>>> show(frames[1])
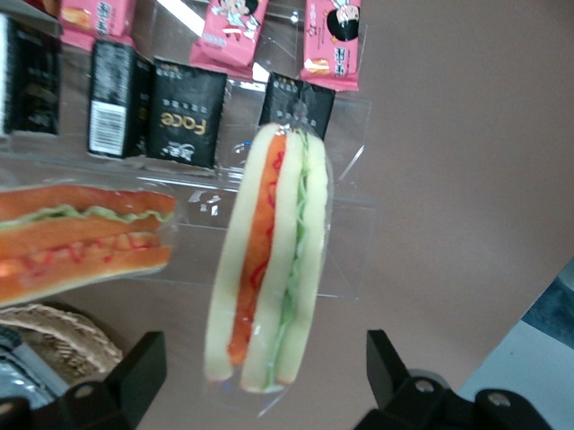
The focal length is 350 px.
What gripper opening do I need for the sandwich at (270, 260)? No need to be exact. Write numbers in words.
Five centimetres.
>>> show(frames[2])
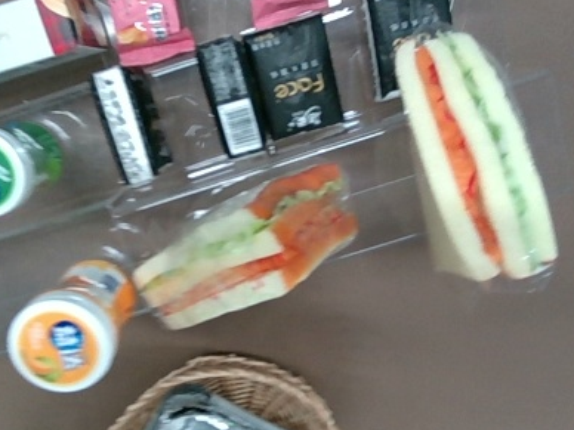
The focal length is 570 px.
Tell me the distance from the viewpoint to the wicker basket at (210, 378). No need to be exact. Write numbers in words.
Fifty-one centimetres.
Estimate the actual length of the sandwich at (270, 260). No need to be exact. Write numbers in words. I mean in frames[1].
Fifteen centimetres.
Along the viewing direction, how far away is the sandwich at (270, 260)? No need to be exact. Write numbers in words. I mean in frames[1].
Eighteen centimetres.
